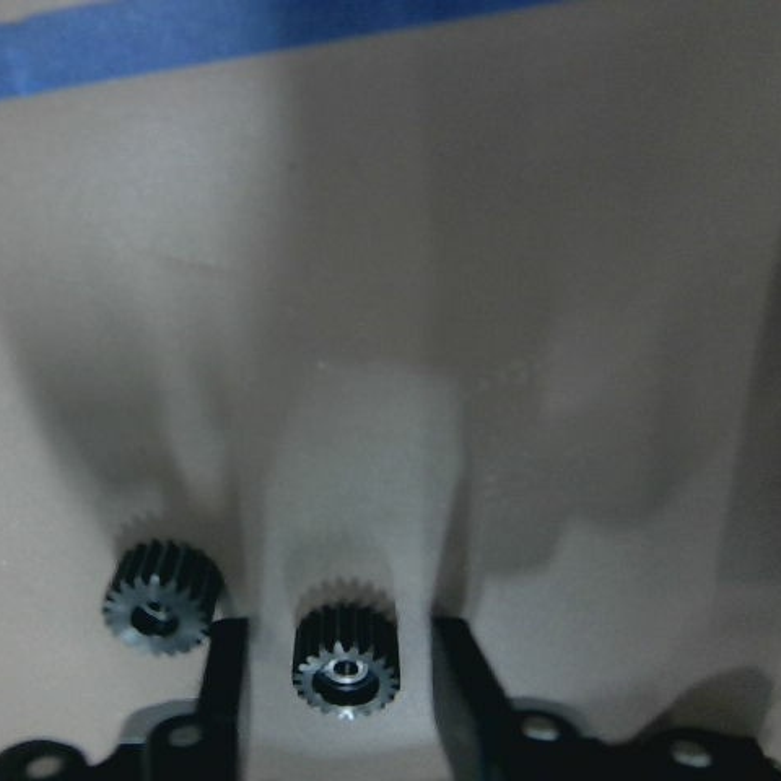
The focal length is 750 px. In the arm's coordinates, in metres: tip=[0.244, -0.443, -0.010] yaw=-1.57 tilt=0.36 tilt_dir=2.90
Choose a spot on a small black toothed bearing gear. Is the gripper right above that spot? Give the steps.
Small black toothed bearing gear: pixel (166, 586)
Where the gripper would land: (339, 664)
Gap right in the picture ≈ -0.033 m
Gap up in the picture ≈ 0.028 m
Picture right, in the arm's axes = (cos(yaw), sin(yaw)) = (cos(-1.57), sin(-1.57)) = (0.001, -1.000)
Picture up, in the arm's axes = (-sin(yaw), cos(yaw)) = (1.000, 0.001)
Move = gap right × picture right + gap up × picture up = -0.033 × (0.001, -1.000) + 0.028 × (1.000, 0.001) = (0.028, 0.033) m
New position = tip + move = (0.244, -0.443) + (0.028, 0.033) = (0.272, -0.410) m
Distance to move = √(0.028² + 0.033²) = 0.043 m
Lined up (within 0.02 m)? 0.043 ≥ 0.02, so no
